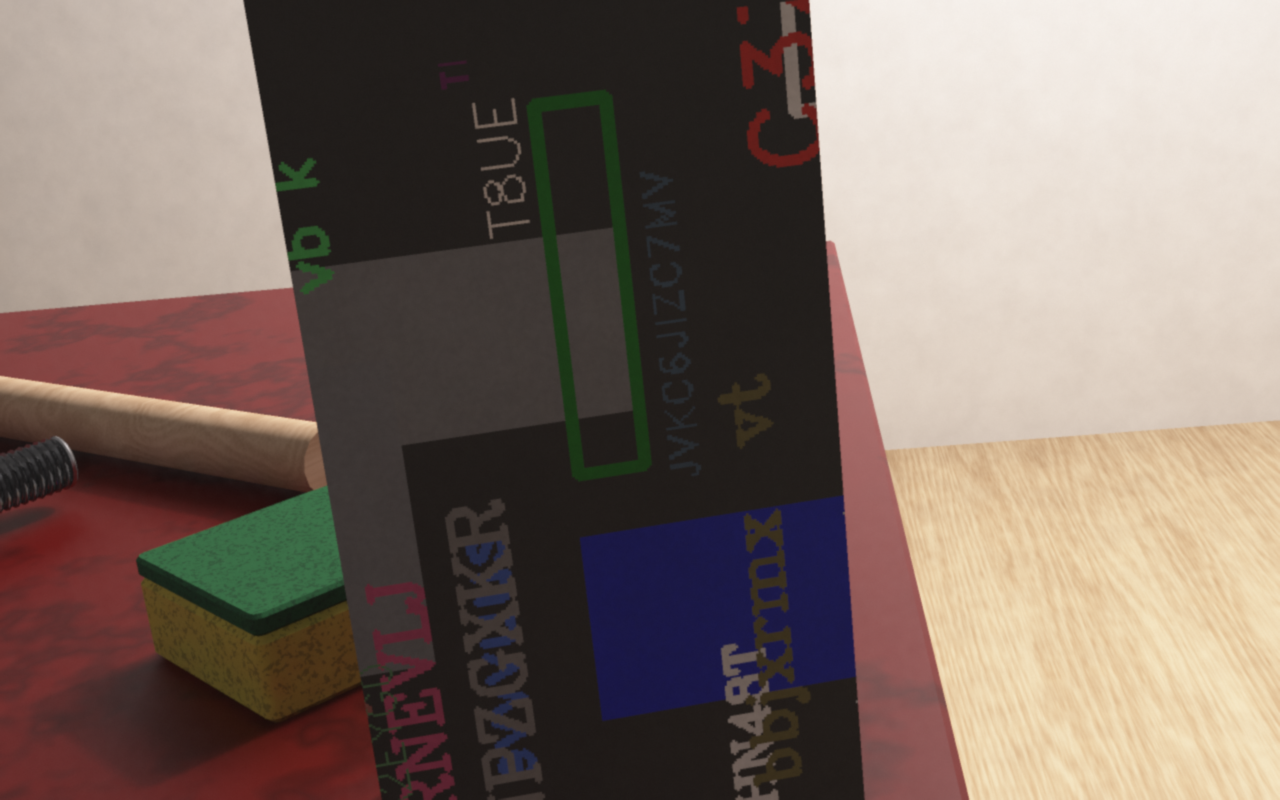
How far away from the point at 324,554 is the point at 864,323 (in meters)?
2.37

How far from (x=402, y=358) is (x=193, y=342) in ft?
2.11

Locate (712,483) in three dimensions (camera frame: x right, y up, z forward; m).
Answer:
(0.008, -0.010, 0.190)

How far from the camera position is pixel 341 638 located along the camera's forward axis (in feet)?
1.36

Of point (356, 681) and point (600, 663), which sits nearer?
point (600, 663)

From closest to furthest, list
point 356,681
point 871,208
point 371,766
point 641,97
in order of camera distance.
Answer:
point 641,97, point 371,766, point 356,681, point 871,208

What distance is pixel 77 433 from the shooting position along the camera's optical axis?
0.62 meters

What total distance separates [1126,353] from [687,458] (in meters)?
2.68

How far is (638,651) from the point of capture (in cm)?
19.4

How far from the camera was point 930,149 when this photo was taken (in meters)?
2.66

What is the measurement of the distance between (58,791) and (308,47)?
10.88 inches

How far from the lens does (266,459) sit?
0.56m

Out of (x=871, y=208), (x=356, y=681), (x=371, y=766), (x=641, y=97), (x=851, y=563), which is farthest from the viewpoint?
(x=871, y=208)

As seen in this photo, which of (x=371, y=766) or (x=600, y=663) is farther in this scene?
(x=371, y=766)

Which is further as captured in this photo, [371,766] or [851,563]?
[851,563]

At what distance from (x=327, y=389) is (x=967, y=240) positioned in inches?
102.34

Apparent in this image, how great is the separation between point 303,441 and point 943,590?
181.7 cm

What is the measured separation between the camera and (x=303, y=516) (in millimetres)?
461

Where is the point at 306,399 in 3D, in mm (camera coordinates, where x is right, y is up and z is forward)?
(-139, 0, 679)

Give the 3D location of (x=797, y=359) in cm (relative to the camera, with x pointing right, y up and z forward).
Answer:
(1.8, 0.5, 18.7)

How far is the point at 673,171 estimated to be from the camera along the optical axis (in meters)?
0.18

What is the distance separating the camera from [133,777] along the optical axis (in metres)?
0.39

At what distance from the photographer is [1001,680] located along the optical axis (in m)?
2.01
